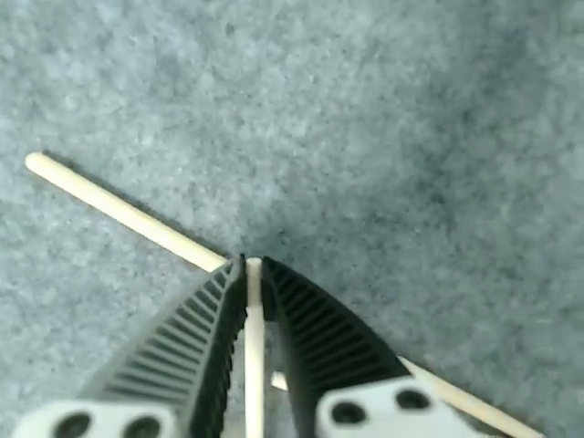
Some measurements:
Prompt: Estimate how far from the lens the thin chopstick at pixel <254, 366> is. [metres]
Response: Roughly 0.130m from the viewpoint.

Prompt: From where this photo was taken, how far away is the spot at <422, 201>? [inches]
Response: That's 5.0in.

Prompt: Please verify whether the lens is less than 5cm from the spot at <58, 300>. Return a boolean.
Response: false

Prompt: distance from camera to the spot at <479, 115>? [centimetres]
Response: 12.2cm from the camera.

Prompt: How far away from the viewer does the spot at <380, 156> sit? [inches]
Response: Maybe 4.9in.

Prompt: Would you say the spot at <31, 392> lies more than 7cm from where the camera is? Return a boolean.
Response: true

